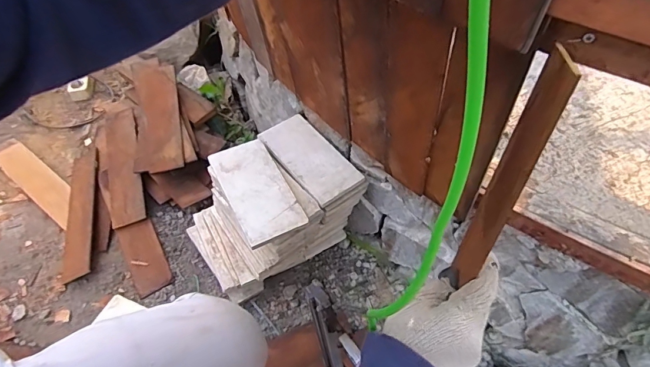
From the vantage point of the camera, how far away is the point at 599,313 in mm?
611

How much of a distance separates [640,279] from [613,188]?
131 millimetres

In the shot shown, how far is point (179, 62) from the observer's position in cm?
126.1

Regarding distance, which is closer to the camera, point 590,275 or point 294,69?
point 590,275

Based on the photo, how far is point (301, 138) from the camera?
0.79 metres

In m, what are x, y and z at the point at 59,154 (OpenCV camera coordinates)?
(-0.714, -0.079, 1.108)

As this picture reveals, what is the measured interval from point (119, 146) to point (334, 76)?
691 mm

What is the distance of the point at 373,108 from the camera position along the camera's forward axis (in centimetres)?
59.5

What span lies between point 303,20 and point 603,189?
48.5cm

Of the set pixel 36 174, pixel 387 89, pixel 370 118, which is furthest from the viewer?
pixel 36 174

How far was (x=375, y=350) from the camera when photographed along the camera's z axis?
399 millimetres

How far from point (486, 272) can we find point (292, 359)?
1.595 ft

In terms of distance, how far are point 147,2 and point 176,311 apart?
0.37 meters

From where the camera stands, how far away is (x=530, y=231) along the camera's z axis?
0.56 metres

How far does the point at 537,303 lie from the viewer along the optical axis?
66.2cm

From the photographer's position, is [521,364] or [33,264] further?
[33,264]

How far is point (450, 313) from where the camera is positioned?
1.252ft

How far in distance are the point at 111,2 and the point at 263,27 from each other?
0.53 meters

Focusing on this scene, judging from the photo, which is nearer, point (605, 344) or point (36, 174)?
point (605, 344)

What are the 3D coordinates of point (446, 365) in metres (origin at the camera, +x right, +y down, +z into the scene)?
(0.112, 0.168, 0.384)

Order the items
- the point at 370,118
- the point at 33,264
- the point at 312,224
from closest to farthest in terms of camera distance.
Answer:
1. the point at 370,118
2. the point at 312,224
3. the point at 33,264

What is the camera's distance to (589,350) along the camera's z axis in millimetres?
667

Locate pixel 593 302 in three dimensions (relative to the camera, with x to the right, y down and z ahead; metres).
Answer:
(0.388, 0.172, 0.602)
